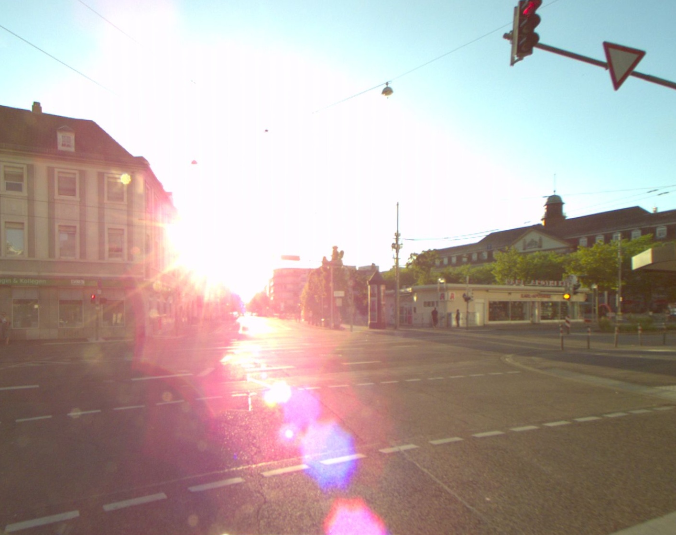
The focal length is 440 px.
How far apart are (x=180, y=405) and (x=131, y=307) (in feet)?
70.9

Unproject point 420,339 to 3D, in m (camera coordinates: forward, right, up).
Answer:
(24.72, 4.23, -3.99)

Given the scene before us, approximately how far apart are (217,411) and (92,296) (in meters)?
22.3

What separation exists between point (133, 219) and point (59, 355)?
45.6 ft

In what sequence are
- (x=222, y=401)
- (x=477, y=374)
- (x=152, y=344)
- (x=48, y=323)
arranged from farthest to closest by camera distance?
(x=48, y=323) > (x=152, y=344) > (x=477, y=374) > (x=222, y=401)

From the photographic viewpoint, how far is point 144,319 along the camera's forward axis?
26.5 metres

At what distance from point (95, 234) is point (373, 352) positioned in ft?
62.6

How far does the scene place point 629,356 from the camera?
16.8 m

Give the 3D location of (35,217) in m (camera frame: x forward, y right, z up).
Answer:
(23.33, -17.94, 3.16)

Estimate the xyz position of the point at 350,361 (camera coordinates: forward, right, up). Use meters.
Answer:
(14.34, 0.33, -3.06)

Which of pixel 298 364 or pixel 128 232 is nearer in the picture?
pixel 298 364

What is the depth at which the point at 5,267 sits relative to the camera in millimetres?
22062

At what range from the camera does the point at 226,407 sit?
711 centimetres

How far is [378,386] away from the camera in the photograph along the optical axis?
978 cm

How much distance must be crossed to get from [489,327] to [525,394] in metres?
34.1

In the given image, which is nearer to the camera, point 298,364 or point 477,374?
point 477,374

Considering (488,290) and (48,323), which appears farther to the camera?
(488,290)

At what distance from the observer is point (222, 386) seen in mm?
9159

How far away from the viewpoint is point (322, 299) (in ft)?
205

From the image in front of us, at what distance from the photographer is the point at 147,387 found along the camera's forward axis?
890 cm

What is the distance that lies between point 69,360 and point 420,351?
13400mm

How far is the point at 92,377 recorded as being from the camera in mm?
9921

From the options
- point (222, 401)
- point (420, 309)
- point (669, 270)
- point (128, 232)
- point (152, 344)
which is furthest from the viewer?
point (420, 309)
